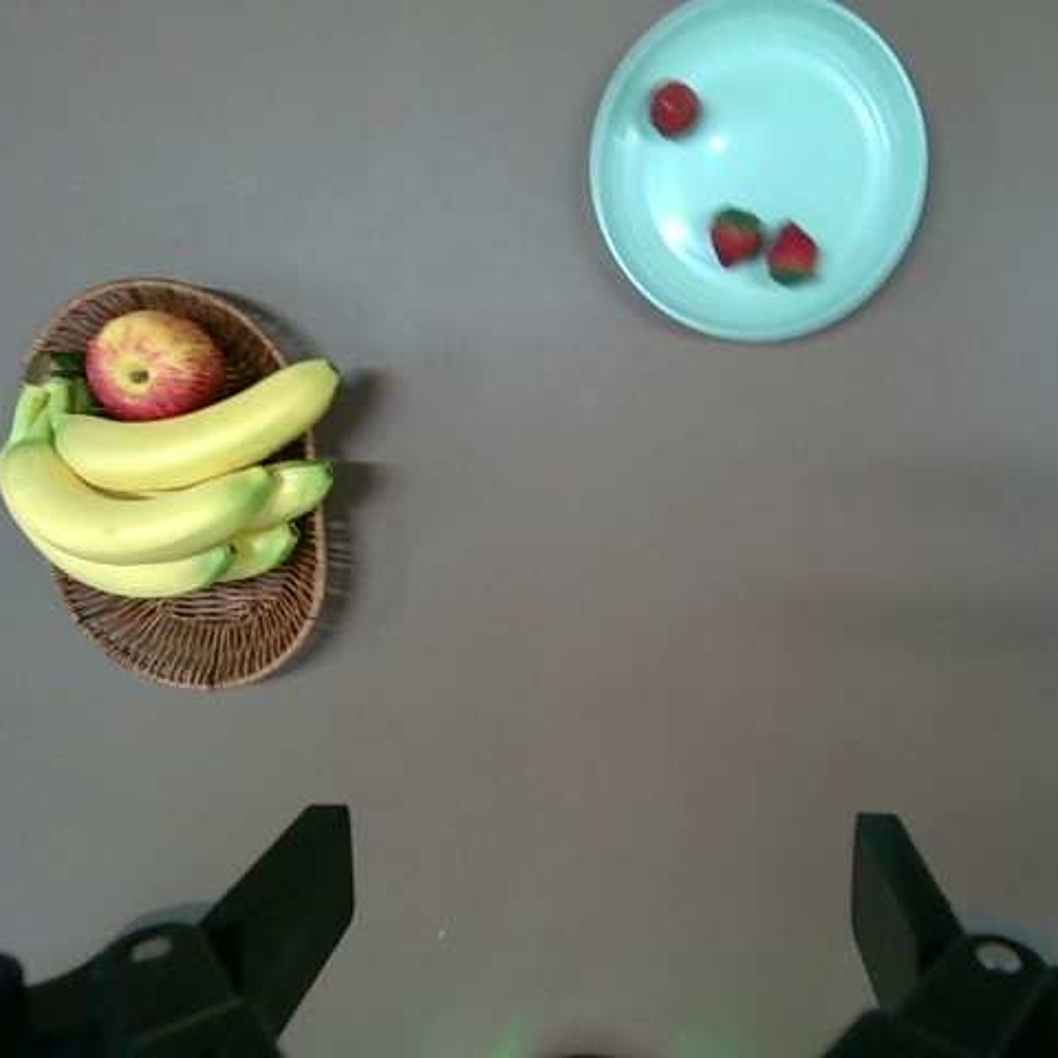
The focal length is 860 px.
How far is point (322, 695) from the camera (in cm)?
62.9
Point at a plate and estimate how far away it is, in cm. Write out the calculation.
Pixel: (810, 133)
Endpoints: (591, 170), (926, 170)
Apparent size = 926 - 591 = 335 px
Actual size ≈ 20.2 cm
Depth = focal length × actual size / apparent size = 860 × 20.2 / 335 = 51.9 cm
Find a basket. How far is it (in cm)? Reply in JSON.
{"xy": [217, 638], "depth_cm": 61.5}
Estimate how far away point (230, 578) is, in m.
0.559
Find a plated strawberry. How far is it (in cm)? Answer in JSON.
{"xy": [673, 100], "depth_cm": 50.2}
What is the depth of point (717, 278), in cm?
54.0
